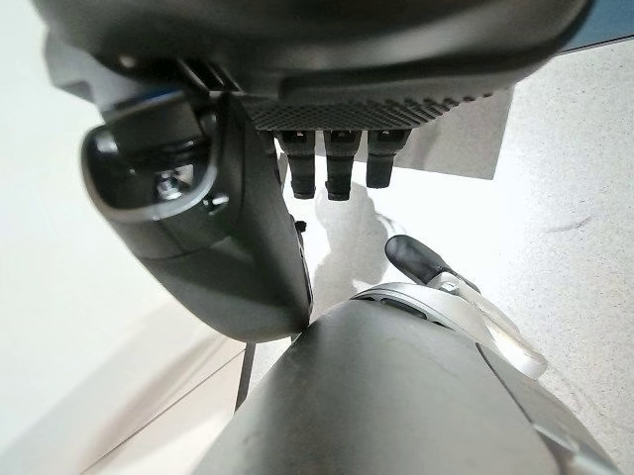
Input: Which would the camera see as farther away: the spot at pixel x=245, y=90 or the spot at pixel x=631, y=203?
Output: Of the spot at pixel x=245, y=90 and the spot at pixel x=631, y=203, the one farther from the camera is the spot at pixel x=631, y=203.
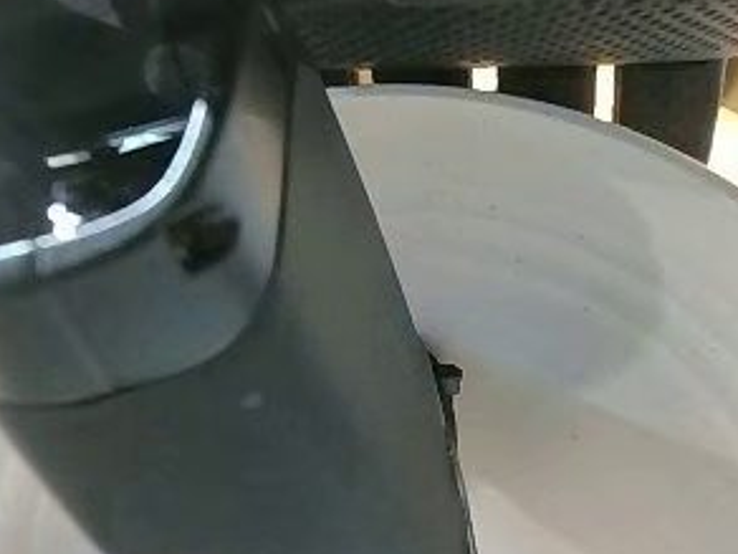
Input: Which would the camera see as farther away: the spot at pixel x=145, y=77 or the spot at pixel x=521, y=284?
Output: Of the spot at pixel x=145, y=77 and the spot at pixel x=521, y=284, the one farther from the camera is the spot at pixel x=521, y=284.
